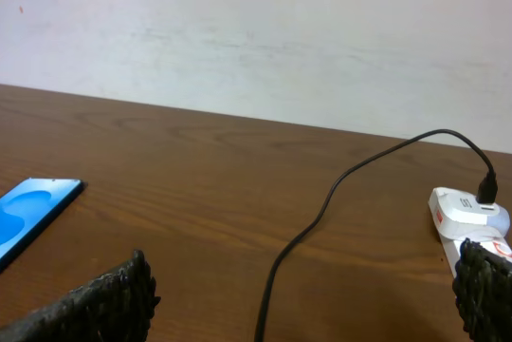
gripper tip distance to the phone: 39.7 centimetres.
